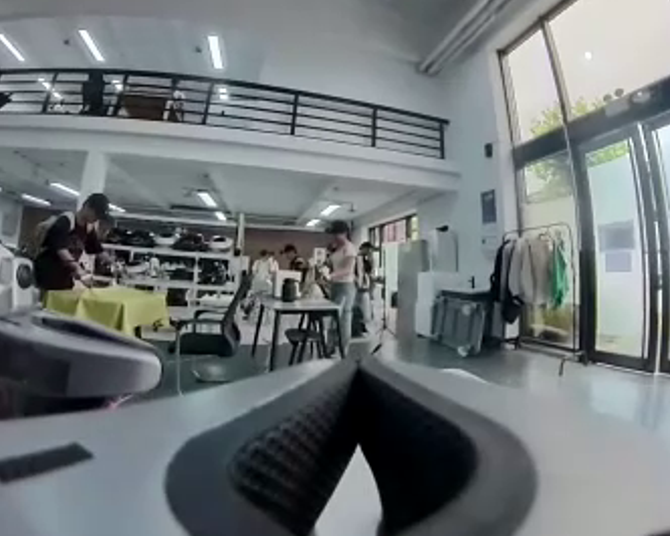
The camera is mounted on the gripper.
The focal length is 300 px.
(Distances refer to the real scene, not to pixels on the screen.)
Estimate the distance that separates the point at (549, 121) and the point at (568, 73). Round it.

Best guess: 0.7 meters.

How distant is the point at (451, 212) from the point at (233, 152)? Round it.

roughly 3.6 meters

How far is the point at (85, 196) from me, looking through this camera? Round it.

Looks like 3.5 meters.

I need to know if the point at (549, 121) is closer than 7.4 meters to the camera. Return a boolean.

true

